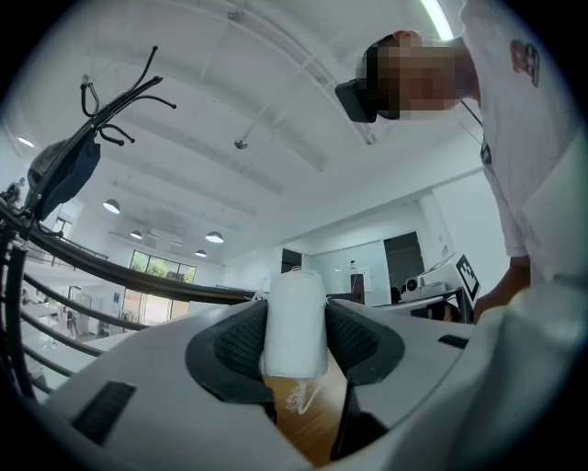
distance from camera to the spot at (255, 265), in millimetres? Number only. 5139
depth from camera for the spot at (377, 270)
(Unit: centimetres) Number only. 395.1
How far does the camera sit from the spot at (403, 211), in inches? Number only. 149.7
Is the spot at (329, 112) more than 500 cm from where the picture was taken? no
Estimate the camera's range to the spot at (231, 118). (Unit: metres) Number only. 2.298
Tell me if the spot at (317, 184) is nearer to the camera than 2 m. no
